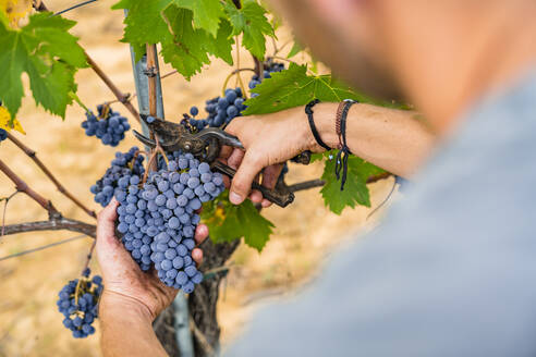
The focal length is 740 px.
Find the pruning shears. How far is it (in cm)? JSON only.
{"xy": [211, 151], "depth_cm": 84.9}
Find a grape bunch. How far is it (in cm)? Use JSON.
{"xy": [167, 217], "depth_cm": 80.1}
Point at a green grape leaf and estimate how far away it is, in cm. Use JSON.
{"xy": [297, 90], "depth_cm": 90.5}
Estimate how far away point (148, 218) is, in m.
0.812
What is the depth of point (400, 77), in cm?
57.4
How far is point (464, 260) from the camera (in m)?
0.473
